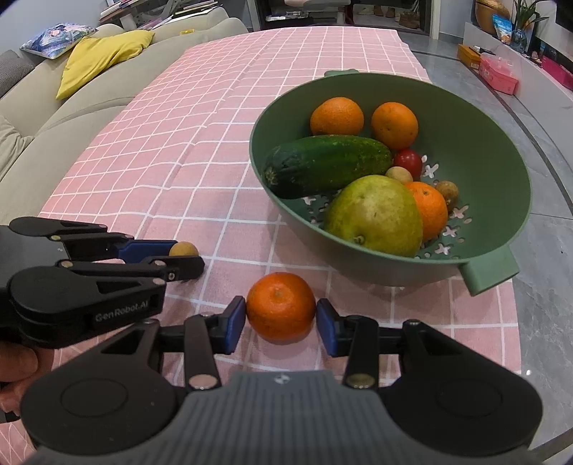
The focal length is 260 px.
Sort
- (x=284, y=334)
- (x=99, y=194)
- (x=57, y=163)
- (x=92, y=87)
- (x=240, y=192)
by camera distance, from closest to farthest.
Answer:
(x=284, y=334), (x=240, y=192), (x=99, y=194), (x=57, y=163), (x=92, y=87)

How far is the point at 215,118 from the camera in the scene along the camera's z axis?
338 millimetres

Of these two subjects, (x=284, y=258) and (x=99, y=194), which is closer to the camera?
(x=284, y=258)

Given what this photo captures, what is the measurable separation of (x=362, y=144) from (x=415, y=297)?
0.373 ft

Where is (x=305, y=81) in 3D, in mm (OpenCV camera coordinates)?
(36, -253, 375)

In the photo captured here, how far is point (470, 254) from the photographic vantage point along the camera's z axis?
0.156 m

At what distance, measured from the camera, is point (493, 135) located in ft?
0.498

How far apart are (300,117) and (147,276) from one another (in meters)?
0.168

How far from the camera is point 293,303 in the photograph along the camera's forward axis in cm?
13.5

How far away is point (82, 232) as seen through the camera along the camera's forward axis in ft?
0.532

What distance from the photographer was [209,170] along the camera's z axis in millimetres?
277

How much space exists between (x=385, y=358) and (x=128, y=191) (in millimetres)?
316

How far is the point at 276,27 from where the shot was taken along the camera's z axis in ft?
6.266

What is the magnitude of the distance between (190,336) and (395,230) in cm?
10.7

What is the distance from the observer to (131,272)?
13.2 centimetres

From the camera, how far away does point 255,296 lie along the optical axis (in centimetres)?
14.1

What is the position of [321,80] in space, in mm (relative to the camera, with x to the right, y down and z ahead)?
(33, -138, 202)

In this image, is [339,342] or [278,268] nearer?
[339,342]

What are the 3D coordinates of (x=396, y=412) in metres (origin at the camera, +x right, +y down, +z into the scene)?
(0.023, 0.035, 0.043)

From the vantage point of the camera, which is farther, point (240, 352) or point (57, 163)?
point (57, 163)

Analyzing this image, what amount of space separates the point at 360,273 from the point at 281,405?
0.103m

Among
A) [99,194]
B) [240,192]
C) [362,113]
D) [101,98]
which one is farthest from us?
[101,98]

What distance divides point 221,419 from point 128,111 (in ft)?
1.947
